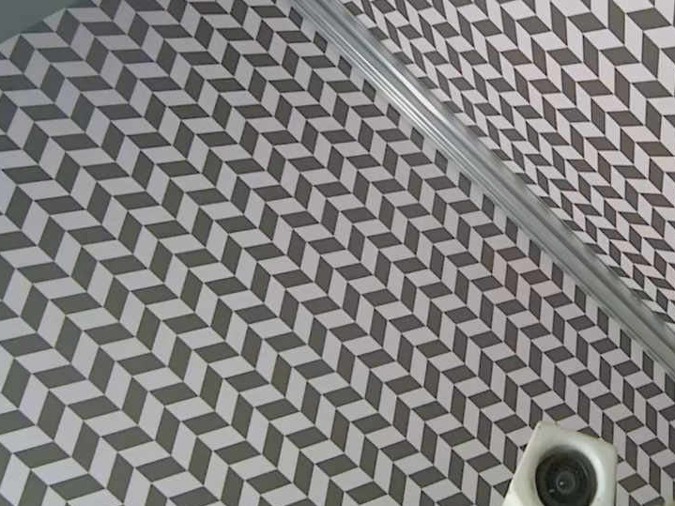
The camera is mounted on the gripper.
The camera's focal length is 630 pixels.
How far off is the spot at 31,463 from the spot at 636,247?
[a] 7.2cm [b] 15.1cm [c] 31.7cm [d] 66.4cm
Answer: [d] 66.4cm
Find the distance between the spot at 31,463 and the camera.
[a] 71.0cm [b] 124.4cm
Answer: [a] 71.0cm
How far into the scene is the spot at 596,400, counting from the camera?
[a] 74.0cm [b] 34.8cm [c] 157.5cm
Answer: [a] 74.0cm
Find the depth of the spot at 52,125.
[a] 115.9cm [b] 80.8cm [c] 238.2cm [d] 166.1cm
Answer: [b] 80.8cm
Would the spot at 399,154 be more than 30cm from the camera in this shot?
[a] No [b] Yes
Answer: [b] Yes
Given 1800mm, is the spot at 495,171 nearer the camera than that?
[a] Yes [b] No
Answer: [a] Yes
